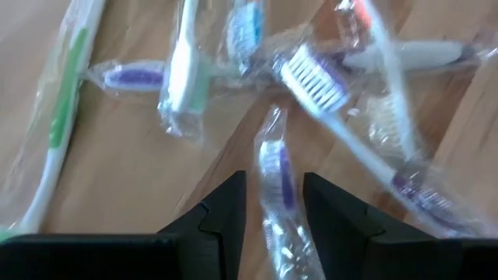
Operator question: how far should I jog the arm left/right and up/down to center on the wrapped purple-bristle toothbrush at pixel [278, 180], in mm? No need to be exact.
right 2 mm, then up 1 mm
